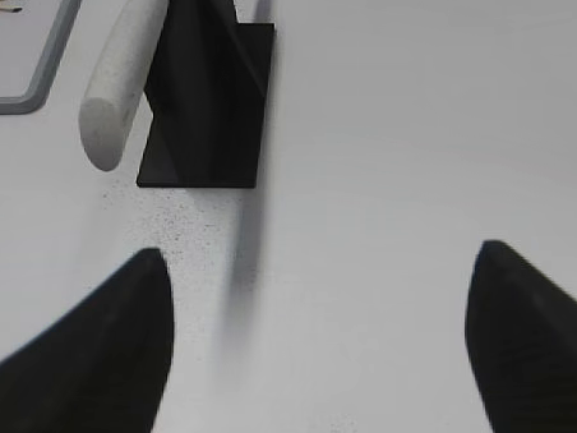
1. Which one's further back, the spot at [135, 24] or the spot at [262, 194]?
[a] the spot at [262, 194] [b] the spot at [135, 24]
[a]
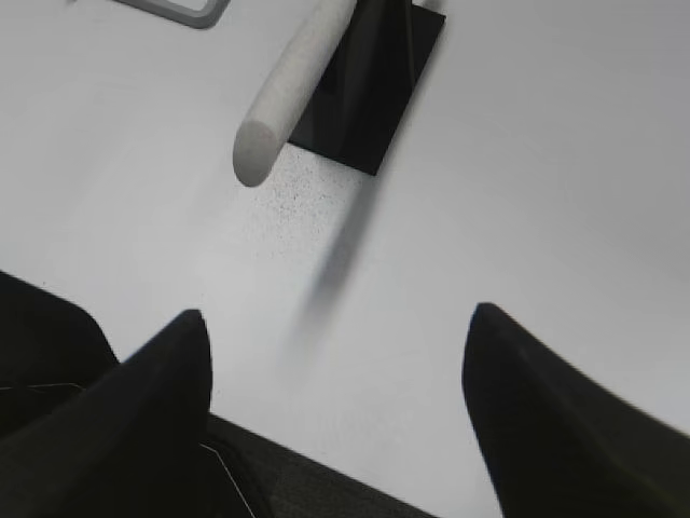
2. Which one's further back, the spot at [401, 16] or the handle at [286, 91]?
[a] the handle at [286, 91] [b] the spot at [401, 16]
[b]
